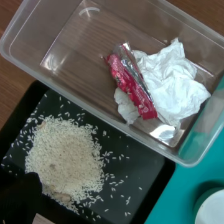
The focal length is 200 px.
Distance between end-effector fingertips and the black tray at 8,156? About 343 mm from the black tray at 8,156.
